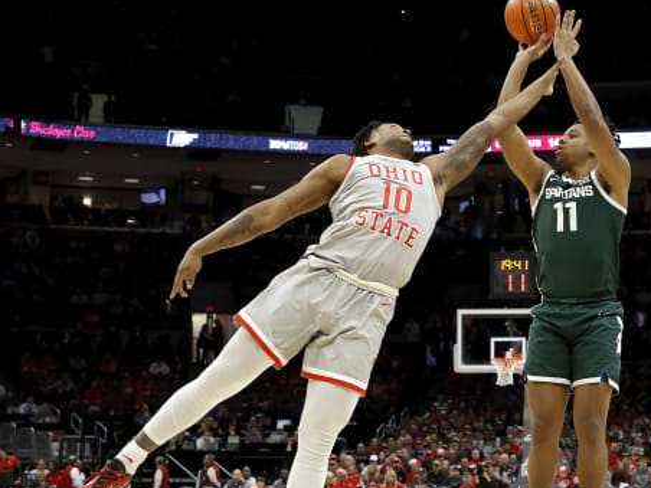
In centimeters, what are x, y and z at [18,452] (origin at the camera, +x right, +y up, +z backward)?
(-644, -438, -2532)

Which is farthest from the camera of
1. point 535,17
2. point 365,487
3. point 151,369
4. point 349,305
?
point 151,369

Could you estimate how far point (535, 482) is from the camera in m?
6.26

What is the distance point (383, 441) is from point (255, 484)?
5.74 m

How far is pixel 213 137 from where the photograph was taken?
106 ft

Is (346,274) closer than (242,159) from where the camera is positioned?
Yes

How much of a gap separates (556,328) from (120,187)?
107 ft

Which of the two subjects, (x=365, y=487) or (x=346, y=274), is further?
(x=365, y=487)

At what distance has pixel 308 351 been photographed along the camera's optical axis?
5.39 m

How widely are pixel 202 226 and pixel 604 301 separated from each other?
29.6 meters

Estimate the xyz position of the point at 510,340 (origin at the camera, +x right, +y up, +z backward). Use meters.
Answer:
(2.95, -1.54, -18.95)

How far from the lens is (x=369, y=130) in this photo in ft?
19.8

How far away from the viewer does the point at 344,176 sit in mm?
5669

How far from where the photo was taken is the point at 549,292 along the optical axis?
6.39 m

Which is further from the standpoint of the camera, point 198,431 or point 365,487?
point 198,431

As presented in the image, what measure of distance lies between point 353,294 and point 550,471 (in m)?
1.64

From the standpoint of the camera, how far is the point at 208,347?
32.1m

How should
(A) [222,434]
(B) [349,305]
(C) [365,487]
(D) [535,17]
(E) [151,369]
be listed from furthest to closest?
(E) [151,369] > (A) [222,434] > (C) [365,487] > (D) [535,17] > (B) [349,305]

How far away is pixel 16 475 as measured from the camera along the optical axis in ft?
71.7

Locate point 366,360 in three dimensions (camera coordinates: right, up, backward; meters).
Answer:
(0.19, -0.53, -5.41)

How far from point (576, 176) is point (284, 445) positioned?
1907 centimetres

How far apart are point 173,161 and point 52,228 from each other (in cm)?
402

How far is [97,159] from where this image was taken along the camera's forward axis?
35.2 meters
